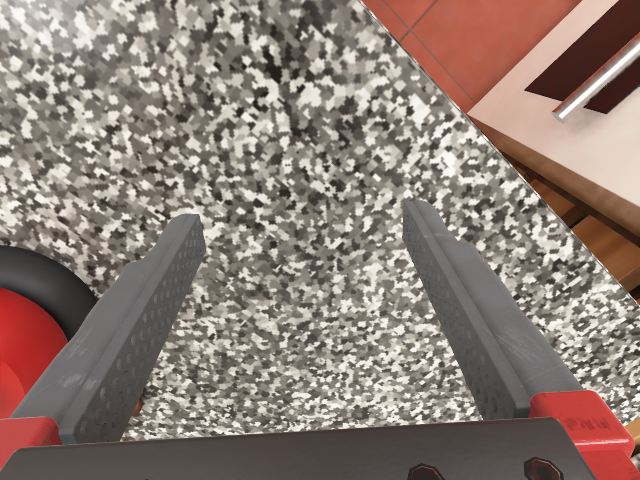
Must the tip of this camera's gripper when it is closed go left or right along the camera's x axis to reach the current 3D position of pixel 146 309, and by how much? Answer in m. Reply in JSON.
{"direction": "left", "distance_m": 0.039}

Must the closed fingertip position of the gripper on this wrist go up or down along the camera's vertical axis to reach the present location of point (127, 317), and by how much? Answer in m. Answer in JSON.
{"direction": "down", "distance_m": 0.025}

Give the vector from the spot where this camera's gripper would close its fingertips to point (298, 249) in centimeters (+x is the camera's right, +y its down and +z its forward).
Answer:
(-0.7, 1.2, 9.0)

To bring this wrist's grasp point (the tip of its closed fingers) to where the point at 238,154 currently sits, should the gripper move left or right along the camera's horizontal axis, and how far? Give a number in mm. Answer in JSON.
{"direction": "left", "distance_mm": 38}

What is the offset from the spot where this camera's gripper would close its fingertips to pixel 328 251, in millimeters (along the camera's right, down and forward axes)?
(12, 13, 91)

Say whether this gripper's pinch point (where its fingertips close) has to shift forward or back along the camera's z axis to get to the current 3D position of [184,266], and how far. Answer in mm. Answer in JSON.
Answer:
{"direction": "back", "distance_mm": 28}

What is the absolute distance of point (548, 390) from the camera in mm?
77

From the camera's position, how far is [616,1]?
0.831 m

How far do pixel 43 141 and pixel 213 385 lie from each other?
196 millimetres

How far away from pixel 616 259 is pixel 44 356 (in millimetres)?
680

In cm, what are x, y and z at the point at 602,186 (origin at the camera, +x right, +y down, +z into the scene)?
(39.1, -7.4, 57.0)

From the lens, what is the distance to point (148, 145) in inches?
8.87

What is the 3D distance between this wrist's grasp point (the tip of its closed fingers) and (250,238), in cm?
9.2

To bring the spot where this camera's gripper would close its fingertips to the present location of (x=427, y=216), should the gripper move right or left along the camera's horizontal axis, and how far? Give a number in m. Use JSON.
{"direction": "right", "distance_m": 0.046}

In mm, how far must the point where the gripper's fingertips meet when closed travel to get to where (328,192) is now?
77

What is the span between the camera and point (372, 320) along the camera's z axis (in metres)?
0.285

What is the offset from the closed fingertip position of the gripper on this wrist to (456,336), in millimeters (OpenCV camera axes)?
(43, 31, -60)

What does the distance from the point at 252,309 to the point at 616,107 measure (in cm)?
67.7

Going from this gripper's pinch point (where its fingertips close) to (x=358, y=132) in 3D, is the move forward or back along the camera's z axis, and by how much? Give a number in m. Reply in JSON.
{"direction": "forward", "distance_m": 0.057}

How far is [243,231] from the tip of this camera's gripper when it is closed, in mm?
92
